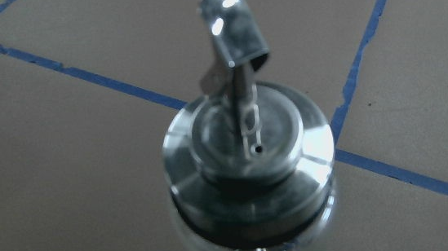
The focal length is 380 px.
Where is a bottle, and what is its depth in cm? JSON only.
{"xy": [249, 148], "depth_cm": 11.5}
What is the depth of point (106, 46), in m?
0.380
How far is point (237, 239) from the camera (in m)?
0.115
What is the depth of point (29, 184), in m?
0.289
